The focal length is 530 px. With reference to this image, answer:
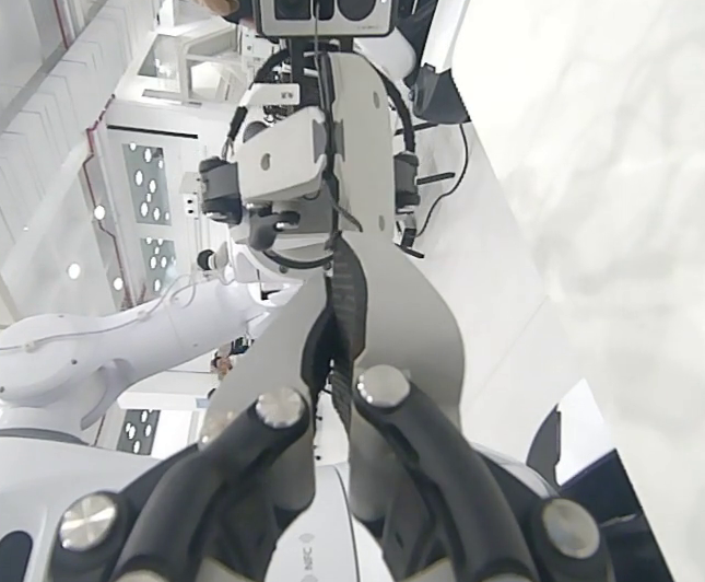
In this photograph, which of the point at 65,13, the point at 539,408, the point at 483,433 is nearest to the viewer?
the point at 539,408

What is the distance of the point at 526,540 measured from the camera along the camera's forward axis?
7.2 centimetres

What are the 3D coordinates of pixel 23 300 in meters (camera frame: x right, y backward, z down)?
(-3.145, -4.644, 0.077)

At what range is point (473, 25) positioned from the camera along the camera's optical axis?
0.499 metres

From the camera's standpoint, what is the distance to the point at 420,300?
0.104 meters

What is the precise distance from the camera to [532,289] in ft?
5.428

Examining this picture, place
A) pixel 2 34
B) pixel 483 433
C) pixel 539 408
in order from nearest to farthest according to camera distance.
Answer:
pixel 539 408
pixel 483 433
pixel 2 34

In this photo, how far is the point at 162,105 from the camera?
17.712 ft

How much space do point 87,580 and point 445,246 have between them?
254.0 cm

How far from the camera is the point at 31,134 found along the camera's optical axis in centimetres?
434.0

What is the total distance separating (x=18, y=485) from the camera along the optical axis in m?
0.398

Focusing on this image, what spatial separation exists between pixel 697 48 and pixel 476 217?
1.982 metres

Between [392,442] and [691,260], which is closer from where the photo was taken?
[392,442]

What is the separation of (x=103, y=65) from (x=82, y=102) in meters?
0.517

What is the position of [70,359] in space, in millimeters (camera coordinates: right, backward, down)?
(-312, -543, 75)

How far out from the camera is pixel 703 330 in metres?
0.220

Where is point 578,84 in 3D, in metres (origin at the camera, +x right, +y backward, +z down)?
(0.149, -0.320, -0.135)

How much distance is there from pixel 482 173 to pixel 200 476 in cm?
220.4

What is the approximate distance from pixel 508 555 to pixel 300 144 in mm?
105

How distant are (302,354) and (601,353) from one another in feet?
0.774

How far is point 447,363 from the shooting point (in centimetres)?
9.7

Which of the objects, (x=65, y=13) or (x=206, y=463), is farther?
(x=65, y=13)

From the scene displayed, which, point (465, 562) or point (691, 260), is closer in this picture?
point (465, 562)
